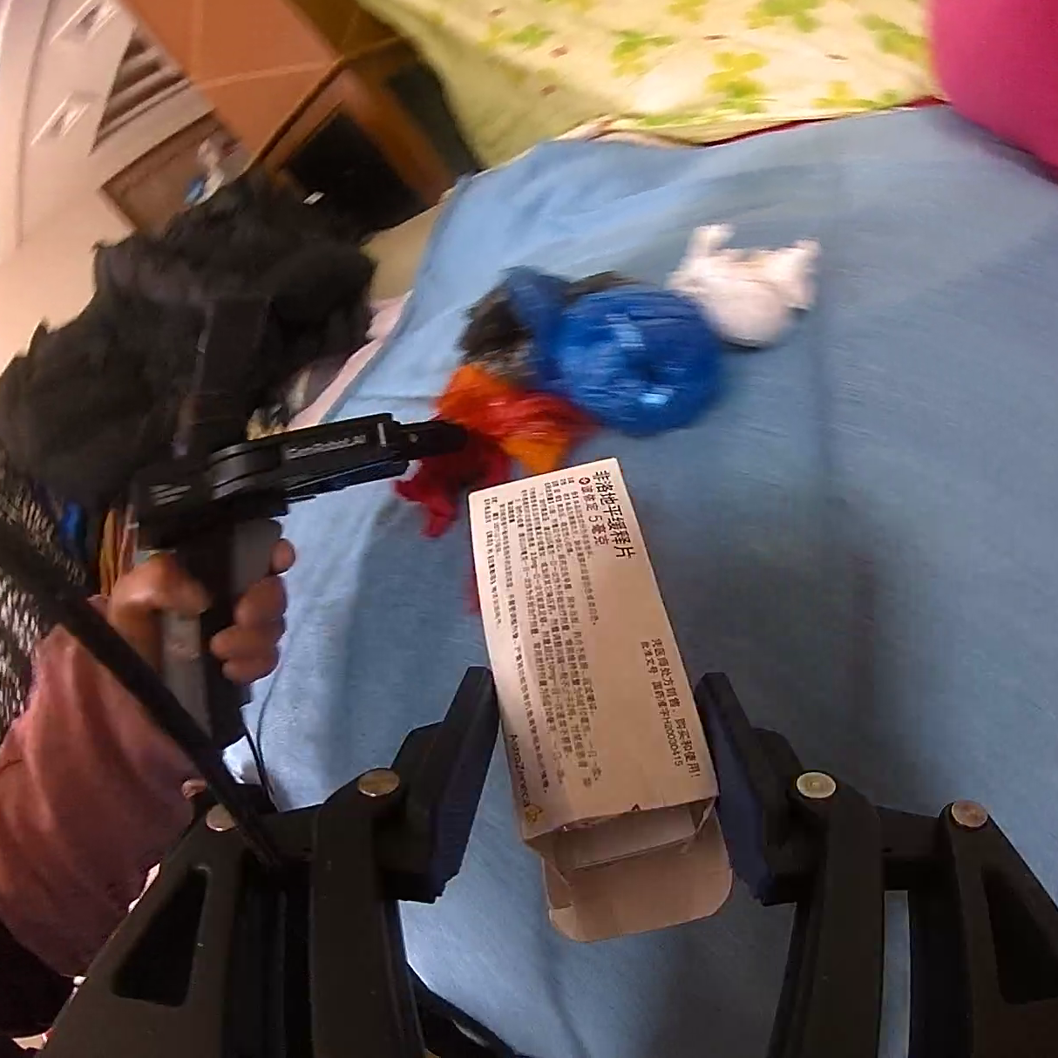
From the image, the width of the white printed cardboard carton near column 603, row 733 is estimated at 4.0 centimetres.
